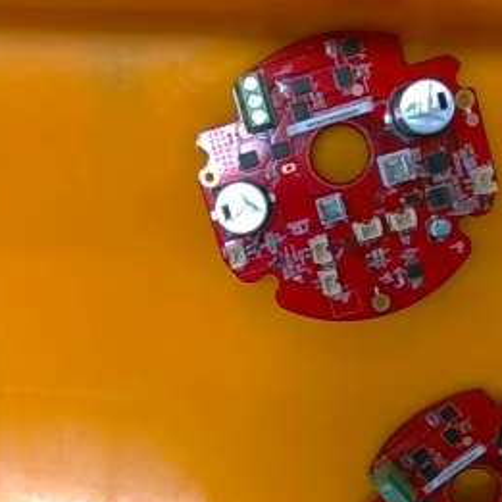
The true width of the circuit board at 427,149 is 0.091 metres.
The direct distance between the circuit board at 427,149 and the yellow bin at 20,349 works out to 0.158 metres.
